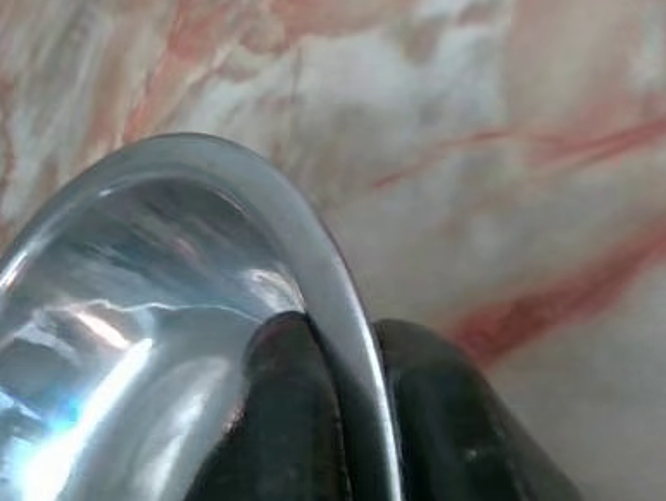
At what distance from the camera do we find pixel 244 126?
0.669ft

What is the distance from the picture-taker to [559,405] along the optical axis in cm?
10.2

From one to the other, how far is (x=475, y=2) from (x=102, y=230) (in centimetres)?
9.7

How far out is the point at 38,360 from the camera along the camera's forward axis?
0.567ft

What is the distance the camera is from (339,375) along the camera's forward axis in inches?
3.27

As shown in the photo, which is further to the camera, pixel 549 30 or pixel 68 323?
pixel 68 323

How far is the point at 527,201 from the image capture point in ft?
0.418

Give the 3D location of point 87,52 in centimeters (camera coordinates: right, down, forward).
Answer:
(-13.4, -10.7, 37.6)

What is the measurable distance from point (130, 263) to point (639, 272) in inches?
4.15

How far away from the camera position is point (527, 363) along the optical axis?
0.361 ft

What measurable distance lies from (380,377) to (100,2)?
37.1 centimetres

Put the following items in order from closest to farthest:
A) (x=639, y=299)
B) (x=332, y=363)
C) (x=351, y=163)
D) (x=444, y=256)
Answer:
(x=332, y=363) → (x=639, y=299) → (x=444, y=256) → (x=351, y=163)

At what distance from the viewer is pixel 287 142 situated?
18.3 centimetres

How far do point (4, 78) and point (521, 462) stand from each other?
53.8cm

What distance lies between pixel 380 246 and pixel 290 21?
0.320 ft

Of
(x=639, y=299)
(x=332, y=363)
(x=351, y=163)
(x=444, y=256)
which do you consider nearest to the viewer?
(x=332, y=363)

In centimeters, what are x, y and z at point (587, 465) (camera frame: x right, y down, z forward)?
(3.4, 2.9, 9.5)

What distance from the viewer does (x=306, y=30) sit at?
0.204 metres

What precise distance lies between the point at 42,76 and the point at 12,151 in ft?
0.167

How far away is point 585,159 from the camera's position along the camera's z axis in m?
0.123

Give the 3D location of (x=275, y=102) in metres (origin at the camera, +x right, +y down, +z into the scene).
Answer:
(-0.017, -0.041, 0.198)

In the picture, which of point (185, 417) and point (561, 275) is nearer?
point (561, 275)

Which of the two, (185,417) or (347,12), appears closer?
(185,417)
